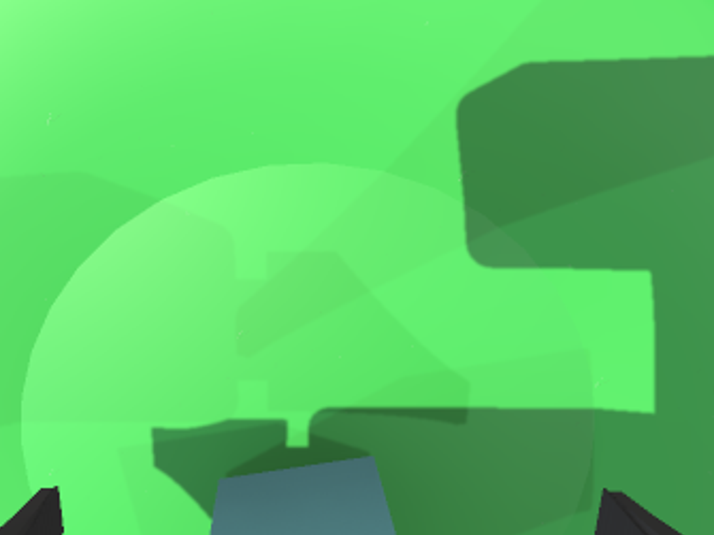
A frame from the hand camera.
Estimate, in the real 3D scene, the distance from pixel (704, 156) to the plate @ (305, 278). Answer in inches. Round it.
3
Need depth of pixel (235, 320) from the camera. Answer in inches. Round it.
6
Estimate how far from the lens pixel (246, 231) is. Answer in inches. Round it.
6
